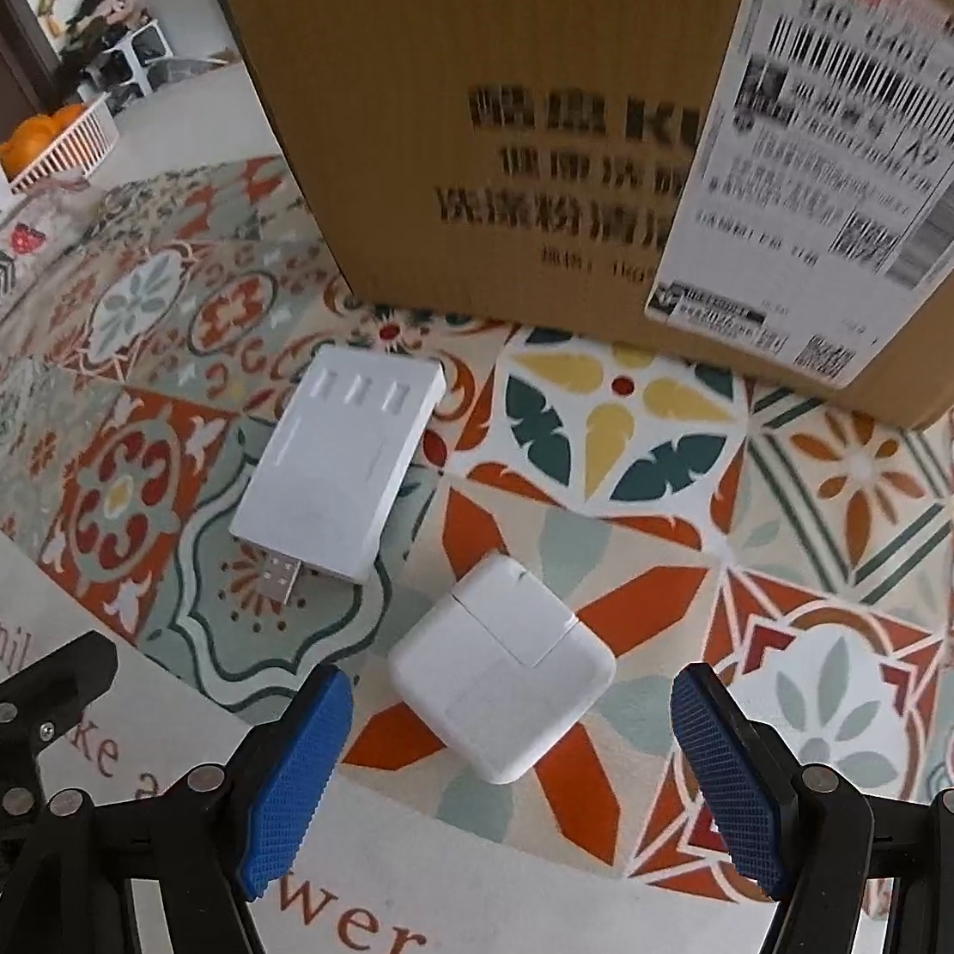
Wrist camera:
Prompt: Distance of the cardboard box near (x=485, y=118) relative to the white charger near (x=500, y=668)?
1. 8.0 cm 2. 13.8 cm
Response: 2

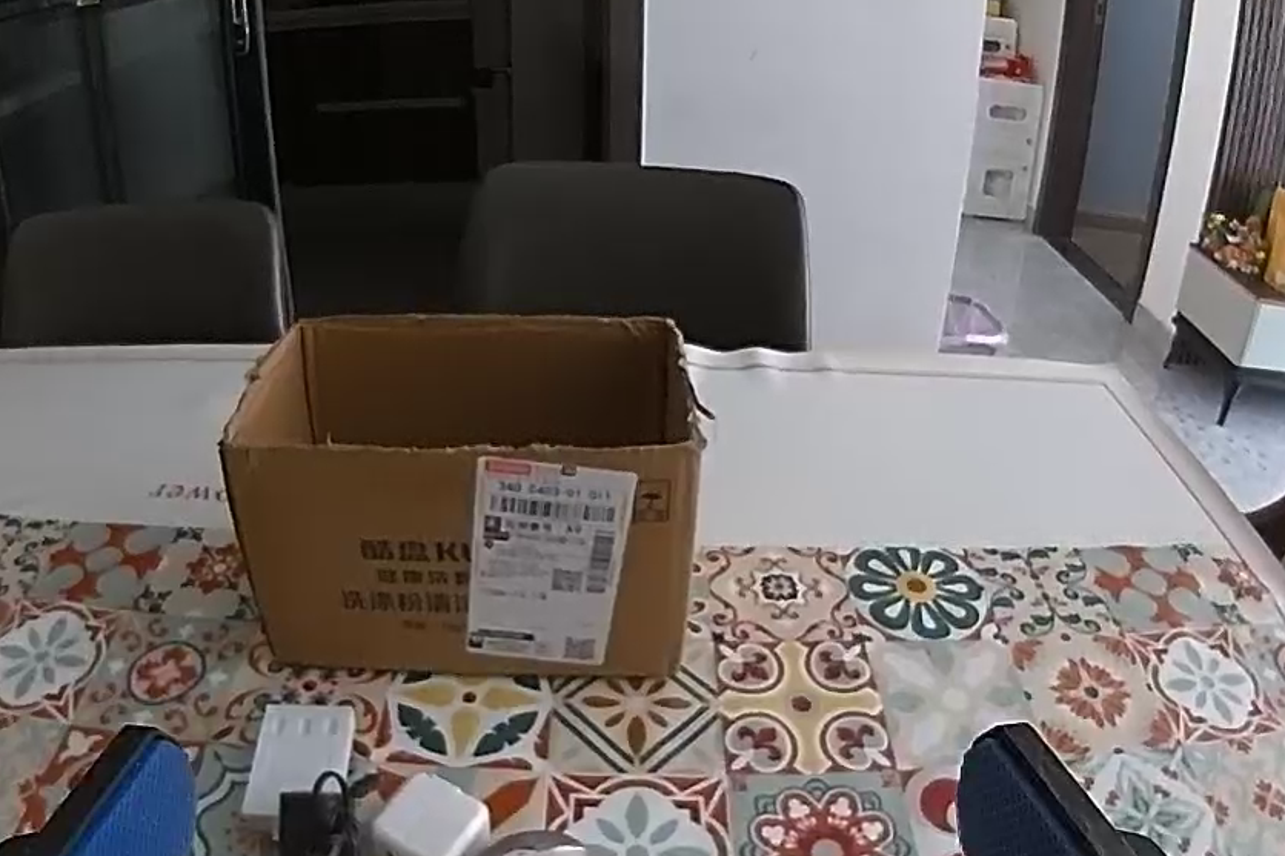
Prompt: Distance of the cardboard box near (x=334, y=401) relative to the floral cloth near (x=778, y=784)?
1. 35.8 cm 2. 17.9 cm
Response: 1

